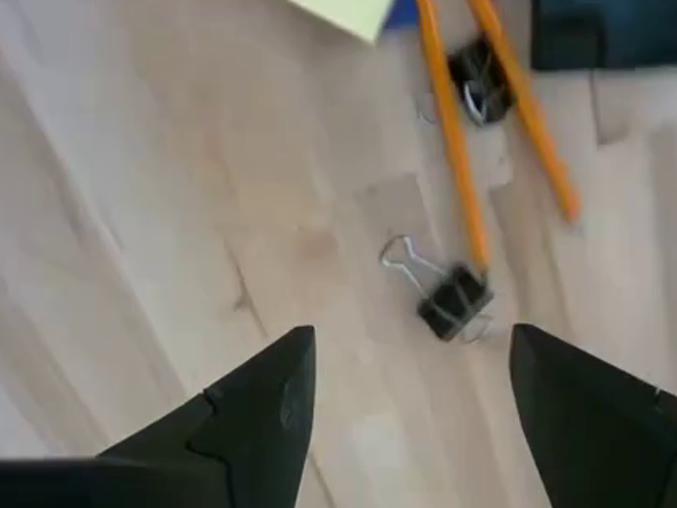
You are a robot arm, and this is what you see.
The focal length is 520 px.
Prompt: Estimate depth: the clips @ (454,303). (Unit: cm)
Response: Approximately 25.9 centimetres.

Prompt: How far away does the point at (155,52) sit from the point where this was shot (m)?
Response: 0.212 metres or so.

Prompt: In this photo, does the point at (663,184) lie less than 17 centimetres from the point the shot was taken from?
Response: no

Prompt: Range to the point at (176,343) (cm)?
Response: I'd estimate 25.2 centimetres.

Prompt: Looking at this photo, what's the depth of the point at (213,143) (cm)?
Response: That's 22.5 centimetres.

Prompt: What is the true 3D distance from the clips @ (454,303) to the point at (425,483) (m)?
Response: I get 0.114 metres.

